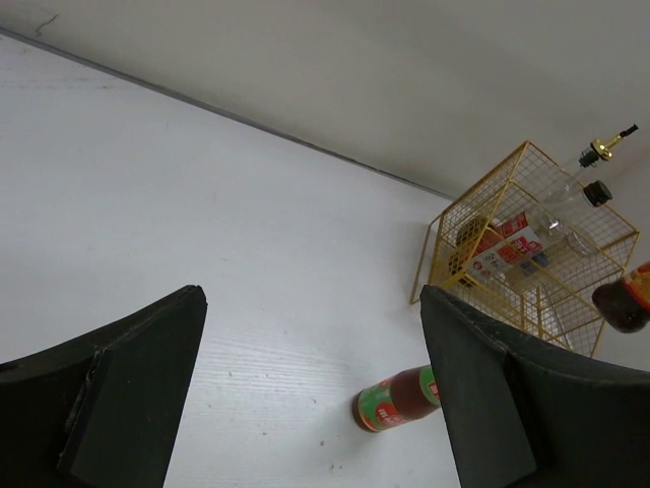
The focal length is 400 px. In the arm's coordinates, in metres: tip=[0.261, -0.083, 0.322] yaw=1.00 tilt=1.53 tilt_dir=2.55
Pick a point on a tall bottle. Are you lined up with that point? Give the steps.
Tall bottle: at (628, 307)
Where the gripper would land if lowered vertically: (164, 444)
Gap right in the picture ≈ 0.404 m
Gap up in the picture ≈ 0.125 m
Picture right, in the arm's axes = (cos(yaw), sin(yaw)) = (cos(1.00), sin(1.00)) = (0.540, 0.841)
Picture up, in the arm's axes = (-sin(yaw), cos(yaw)) = (-0.841, 0.540)
Move = gap right * picture right + gap up * picture up = 0.404 * (0.540, 0.841) + 0.125 * (-0.841, 0.540) = (0.113, 0.407) m
Target = tip + move = (0.261, -0.083) + (0.113, 0.407) = (0.374, 0.324) m
Length of the move = sqrt(0.113^2 + 0.407^2) = 0.422 m
Lined up (within 0.02 m)? 0.422 >= 0.02, so no
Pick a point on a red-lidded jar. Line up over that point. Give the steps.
Red-lidded jar: at (404, 397)
Where the gripper would land if lowered vertically: (164, 444)
Gap right in the picture ≈ 0.217 m
Gap up in the picture ≈ 0.049 m
Picture right, in the arm's axes = (cos(yaw), sin(yaw)) = (cos(1.00), sin(1.00)) = (0.540, 0.841)
Picture up, in the arm's axes = (-sin(yaw), cos(yaw)) = (-0.841, 0.540)
Move = gap right * picture right + gap up * picture up = 0.217 * (0.540, 0.841) + 0.049 * (-0.841, 0.540) = (0.076, 0.209) m
Target = tip + move = (0.261, -0.083) + (0.076, 0.209) = (0.337, 0.126) m
Length of the move = sqrt(0.076^2 + 0.209^2) = 0.222 m
Lined up before the move (within 0.02 m)? 0.222 >= 0.02, so no
